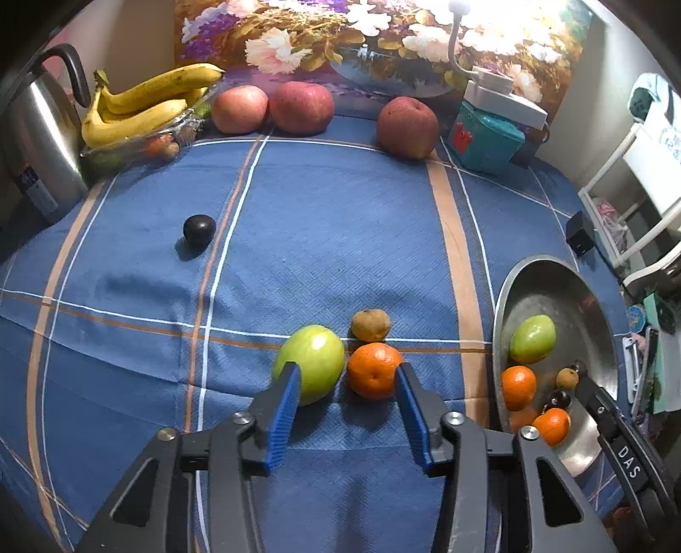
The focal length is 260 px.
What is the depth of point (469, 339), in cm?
19.4
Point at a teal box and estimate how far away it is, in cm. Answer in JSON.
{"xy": [483, 141], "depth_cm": 24.8}
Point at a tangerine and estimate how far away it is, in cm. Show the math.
Location: (372, 365)
Edges: (365, 397), (380, 342)
Span in pixels = √((380 - 365)² + (397 - 342)²) = 57 px
Actual span ≈ 3.5 cm
Depth = focal length · actual span / span in pixels = 260 · 3.5 / 57 = 16.0 cm
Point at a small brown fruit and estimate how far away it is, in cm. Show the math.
Location: (370, 325)
Edges: (350, 325), (391, 325)
Span in pixels = 391 - 350 = 41 px
Actual span ≈ 2.7 cm
Depth = focal length · actual span / span in pixels = 260 · 2.7 / 41 = 17.1 cm
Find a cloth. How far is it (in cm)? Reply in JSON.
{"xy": [126, 334], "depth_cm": 15.4}
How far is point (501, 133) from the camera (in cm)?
22.8
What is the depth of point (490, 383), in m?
0.183
